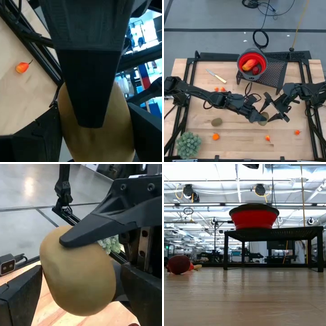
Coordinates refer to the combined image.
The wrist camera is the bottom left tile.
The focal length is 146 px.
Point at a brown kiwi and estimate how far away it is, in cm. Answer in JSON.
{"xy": [77, 272], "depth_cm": 9.0}
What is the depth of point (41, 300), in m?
0.382
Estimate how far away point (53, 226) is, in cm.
249.8
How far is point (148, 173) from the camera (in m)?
0.114
